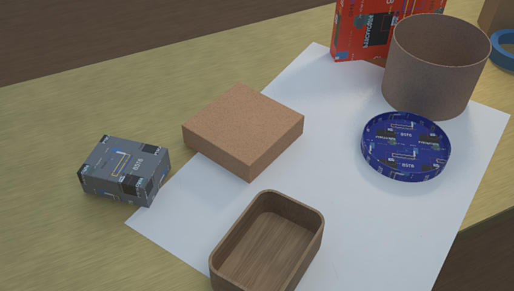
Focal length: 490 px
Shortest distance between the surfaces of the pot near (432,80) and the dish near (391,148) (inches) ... 0.5 inches
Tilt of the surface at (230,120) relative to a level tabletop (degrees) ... 0 degrees
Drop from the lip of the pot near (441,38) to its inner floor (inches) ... 3.8 inches
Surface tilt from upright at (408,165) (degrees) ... 90 degrees
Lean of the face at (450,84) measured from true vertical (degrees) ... 1 degree
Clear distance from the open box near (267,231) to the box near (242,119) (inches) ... 2.0 inches
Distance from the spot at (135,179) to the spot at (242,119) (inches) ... 6.9 inches
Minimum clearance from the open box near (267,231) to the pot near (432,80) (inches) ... 10.7 inches
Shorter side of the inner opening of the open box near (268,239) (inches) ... 3.3 inches
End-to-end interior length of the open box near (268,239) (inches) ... 5.0 inches
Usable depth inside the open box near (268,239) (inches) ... 1.7 inches
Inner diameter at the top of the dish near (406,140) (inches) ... 4.8 inches
